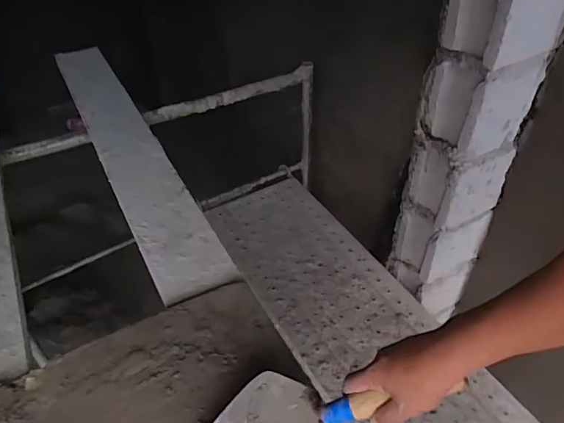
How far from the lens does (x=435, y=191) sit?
1231 mm

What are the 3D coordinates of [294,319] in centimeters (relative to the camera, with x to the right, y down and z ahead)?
(3.7, 32.2, 137.5)

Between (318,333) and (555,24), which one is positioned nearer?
(555,24)

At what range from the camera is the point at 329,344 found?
4.279 feet

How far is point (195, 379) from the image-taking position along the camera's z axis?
2.332 ft

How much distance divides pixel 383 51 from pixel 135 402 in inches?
47.37

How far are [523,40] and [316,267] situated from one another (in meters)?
0.894

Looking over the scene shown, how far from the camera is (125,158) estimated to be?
3.874ft

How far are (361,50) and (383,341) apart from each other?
877 mm

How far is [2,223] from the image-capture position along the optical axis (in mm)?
1020

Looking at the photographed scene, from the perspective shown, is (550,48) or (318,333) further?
(318,333)

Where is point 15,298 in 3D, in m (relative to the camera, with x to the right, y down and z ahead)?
(-0.504, 0.165, 0.883)

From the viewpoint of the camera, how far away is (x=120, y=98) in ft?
4.836

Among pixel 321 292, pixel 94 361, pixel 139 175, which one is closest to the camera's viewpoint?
pixel 94 361

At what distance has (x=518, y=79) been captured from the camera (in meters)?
0.961

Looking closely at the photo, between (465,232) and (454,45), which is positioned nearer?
(454,45)

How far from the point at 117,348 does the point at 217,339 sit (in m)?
0.160

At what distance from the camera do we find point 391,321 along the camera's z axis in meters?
1.341

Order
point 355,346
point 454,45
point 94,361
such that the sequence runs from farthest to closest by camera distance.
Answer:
point 355,346
point 454,45
point 94,361

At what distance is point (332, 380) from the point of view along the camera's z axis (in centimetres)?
123.9

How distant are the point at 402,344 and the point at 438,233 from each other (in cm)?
78.5

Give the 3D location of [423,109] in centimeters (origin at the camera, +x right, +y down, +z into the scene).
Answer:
(35.7, -25.9, 115.3)

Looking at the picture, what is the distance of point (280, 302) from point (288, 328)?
106mm
